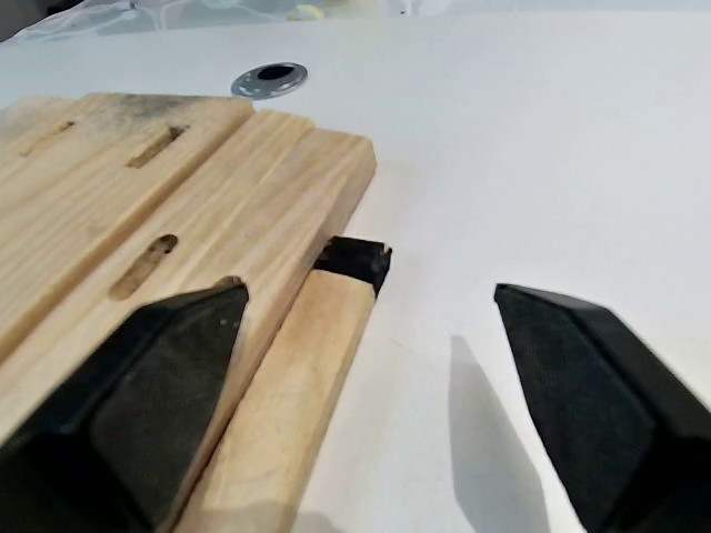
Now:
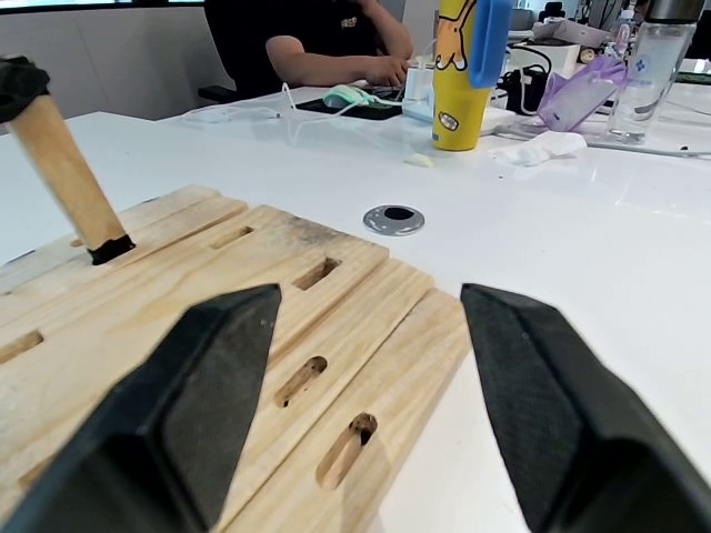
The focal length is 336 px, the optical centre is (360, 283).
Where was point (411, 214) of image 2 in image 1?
[290, 70]
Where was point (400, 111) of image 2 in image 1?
out of view
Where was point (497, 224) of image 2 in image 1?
[392, 58]
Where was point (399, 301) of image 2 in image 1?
[268, 152]
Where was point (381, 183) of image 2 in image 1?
[254, 47]
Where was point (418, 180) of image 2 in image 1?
[298, 34]
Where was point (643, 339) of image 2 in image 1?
[556, 130]
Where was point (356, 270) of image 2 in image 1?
[207, 130]
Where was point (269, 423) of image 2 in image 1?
[100, 321]
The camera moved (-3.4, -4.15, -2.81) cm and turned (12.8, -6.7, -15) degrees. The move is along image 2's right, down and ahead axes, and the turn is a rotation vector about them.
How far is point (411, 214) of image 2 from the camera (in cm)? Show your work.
Match in image 1: (290, 70)
Lens distortion: small
Without the rotation = (290, 70) rotated by (-12.8, 6.7, 15) degrees = (377, 160)
Disparity in y = 160 - 214 = -54 px
Pixels from centre = 160 - 283 = -123 px
Depth = (focal length * move down - pixels from centre * move ahead) / disparity = (336 * (-4.15) - (-123) * (-2.81)) / (-54) = (-1394.4 - 345.63) / (-54) = -1740.03 / (-54) = 32.2 cm
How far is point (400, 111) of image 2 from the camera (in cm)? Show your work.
Match in image 1: out of view, so can't triangulate
Depth by eye: about 69.2 cm
